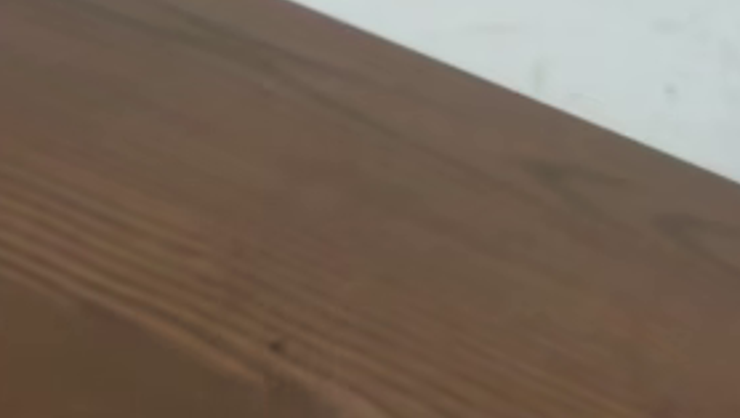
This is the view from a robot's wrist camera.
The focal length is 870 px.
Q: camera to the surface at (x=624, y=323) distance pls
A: I'd estimate 414 millimetres.
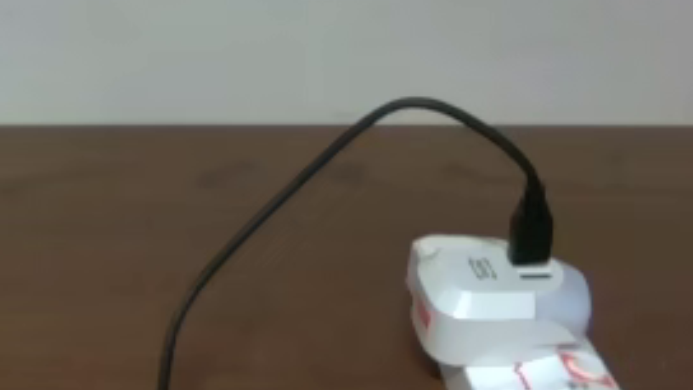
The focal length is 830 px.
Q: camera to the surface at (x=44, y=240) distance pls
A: I'd estimate 452 millimetres.
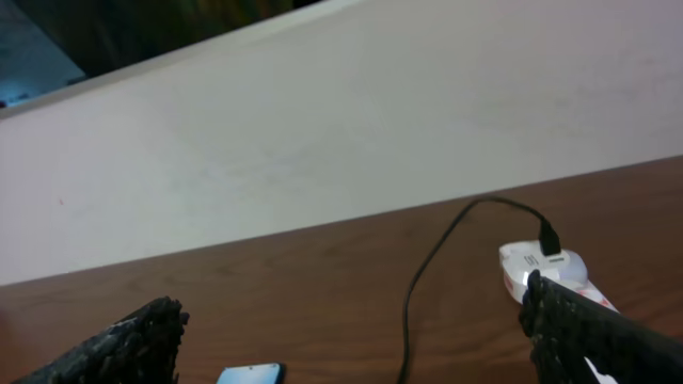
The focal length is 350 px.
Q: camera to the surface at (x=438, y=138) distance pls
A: I'd estimate 587 millimetres.
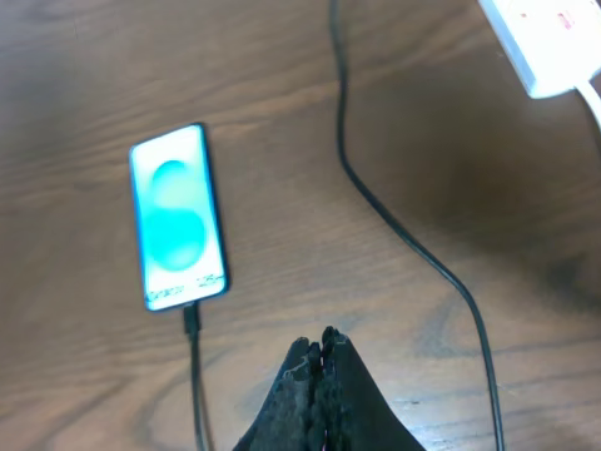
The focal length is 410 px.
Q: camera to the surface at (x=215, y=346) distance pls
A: I'd estimate 323 millimetres.
